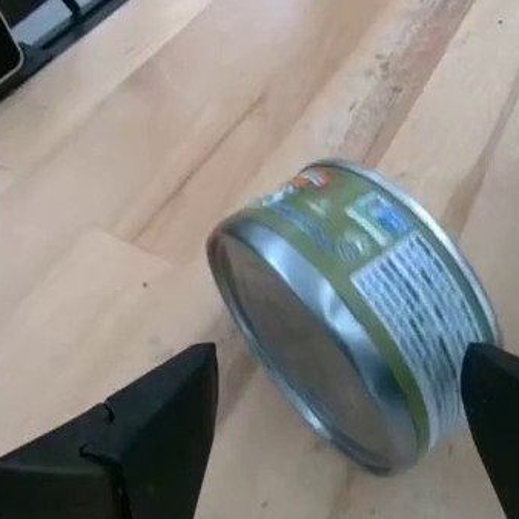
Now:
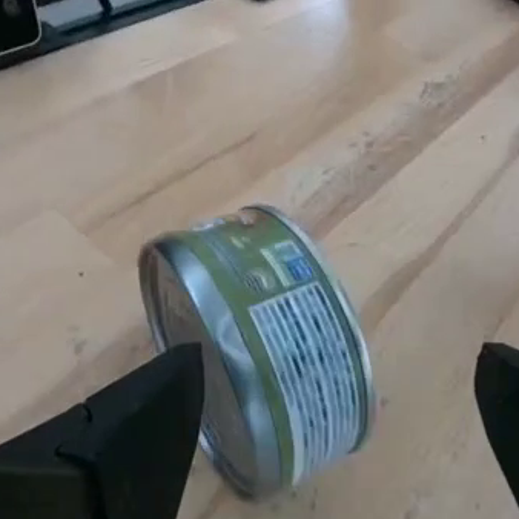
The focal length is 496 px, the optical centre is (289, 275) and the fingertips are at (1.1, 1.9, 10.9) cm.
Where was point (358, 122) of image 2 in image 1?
[366, 47]
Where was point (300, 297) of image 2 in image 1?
[402, 253]
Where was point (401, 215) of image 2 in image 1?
[442, 130]
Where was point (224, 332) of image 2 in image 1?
[330, 309]
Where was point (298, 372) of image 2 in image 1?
[418, 334]
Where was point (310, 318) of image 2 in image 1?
[419, 274]
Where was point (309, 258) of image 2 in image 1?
[399, 207]
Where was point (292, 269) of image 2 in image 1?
[385, 224]
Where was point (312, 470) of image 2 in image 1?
[447, 430]
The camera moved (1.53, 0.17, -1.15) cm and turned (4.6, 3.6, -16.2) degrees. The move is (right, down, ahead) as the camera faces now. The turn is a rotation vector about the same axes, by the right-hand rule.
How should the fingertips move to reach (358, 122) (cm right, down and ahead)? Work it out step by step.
Match in image 1: (366, 47)
Lens distortion: small
Corrected for the turn = (366, 47) rotated by (-4.6, -3.6, 16.2) degrees = (385, 120)
Disparity in x = 385 − 358 = 27 px
Pixels from centre = 385 − 289 = 96 px
Depth = (focal length × move right − pixels from centre × move ahead) / disparity = (496 × 1.53 − 96 × (-1.15)) / 27 = (758.88 − (-110.4)) / 27 = 869.28 / 27 = 32.2 cm
Right of the camera = (x − centre x) × depth / focal length = (358 − 289) × 32.2 / 496 = 4.5 cm
Down from the camera = (y − centre y) × depth / focal length = (122 − 275) × 32.2 / 496 = -9.9 cm
Offset = (right, down, depth) − fingertips = (4.5, -9.9, 32.2) − (1.1, 1.9, 10.9) = (3.4, -11.8, 21.3) cm
Between the fingers? no
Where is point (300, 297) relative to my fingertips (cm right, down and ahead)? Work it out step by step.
Match in image 1: (402, 253)
Lens distortion: small
Corrected for the turn = (402, 253) rotated by (-4.6, -3.6, 16.2) degrees = (366, 320)
Disparity in x = 366 − 300 = 66 px
Pixels from centre = 366 − 289 = 77 px
Depth = (focal length × move right − pixels from centre × move ahead) / disparity = (496 × 1.53 − 77 × (-1.15)) / 66 = (758.88 − (-88.55)) / 66 = 847.43 / 66 = 12.8 cm
Right of the camera = (x − centre x) × depth / focal length = (300 − 289) × 12.8 / 496 = 0.3 cm
Down from the camera = (y − centre y) × depth / focal length = (297 − 275) × 12.8 / 496 = 0.6 cm
Offset = (right, down, depth) − fingertips = (0.3, 0.6, 12.8) − (1.1, 1.9, 10.9) = (-0.8, -1.3, 1.9) cm
Between the fingers? no
